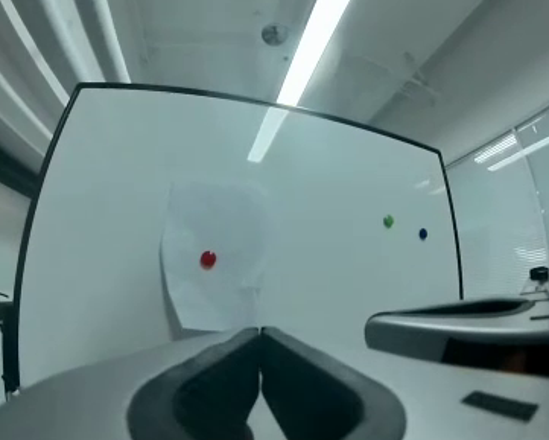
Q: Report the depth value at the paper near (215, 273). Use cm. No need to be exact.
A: 42 cm
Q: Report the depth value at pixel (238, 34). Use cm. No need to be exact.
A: 146 cm
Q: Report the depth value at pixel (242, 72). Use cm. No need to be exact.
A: 183 cm
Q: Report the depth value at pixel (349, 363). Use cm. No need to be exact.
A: 7 cm
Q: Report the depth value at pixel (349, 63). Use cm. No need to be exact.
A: 180 cm
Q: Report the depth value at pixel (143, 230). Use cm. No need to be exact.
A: 41 cm
